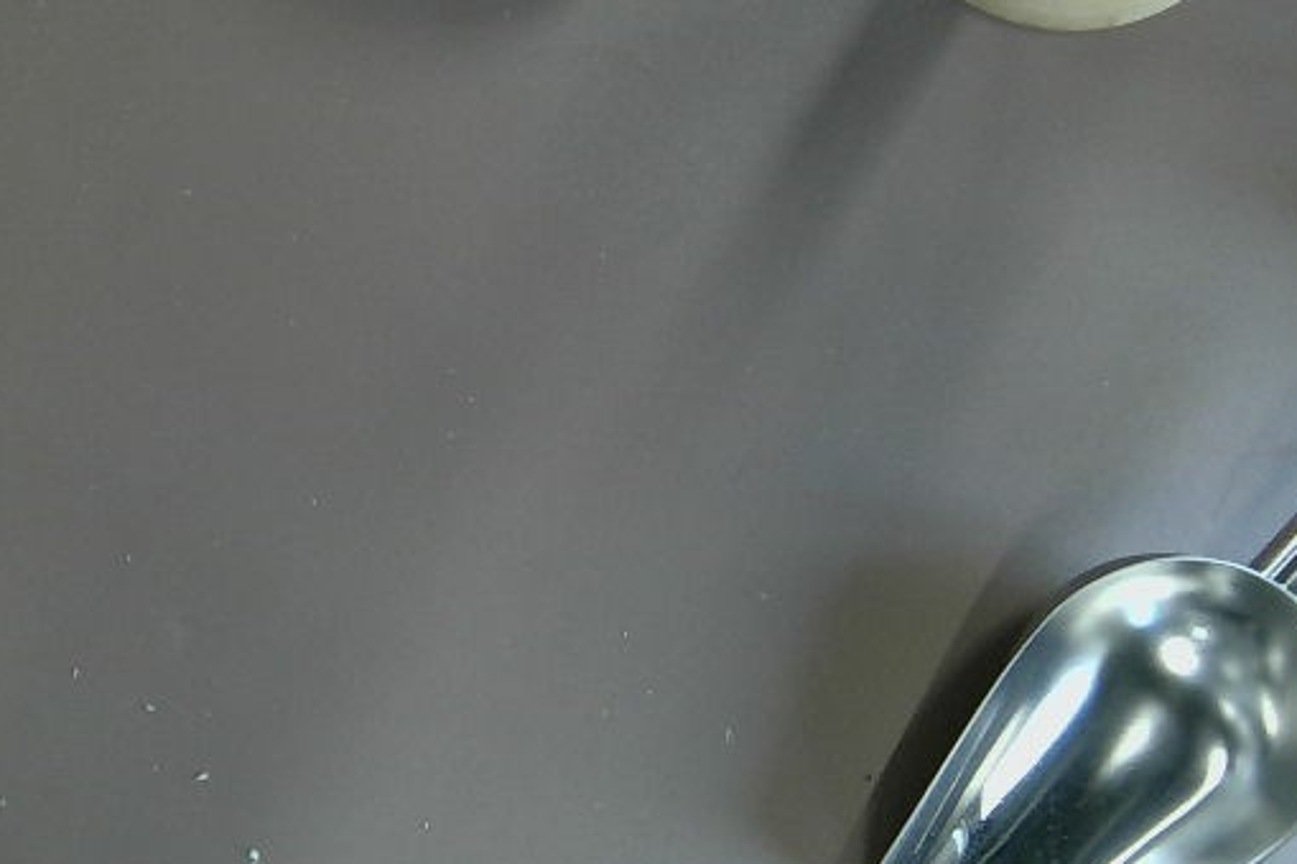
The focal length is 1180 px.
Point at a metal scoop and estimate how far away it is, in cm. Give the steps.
Pixel: (1155, 740)
Opposite edges: (1063, 599), (1259, 860)
Span in the image = sqrt((1259 - 1063)^2 + (860 - 599)^2) = 326 px
True span: about 9.7 cm
Depth = focal length * true span / span in the image = 1180 * 9.7 / 326 = 35.1 cm
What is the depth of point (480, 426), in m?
0.348
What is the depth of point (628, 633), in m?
0.352
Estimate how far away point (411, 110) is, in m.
0.348
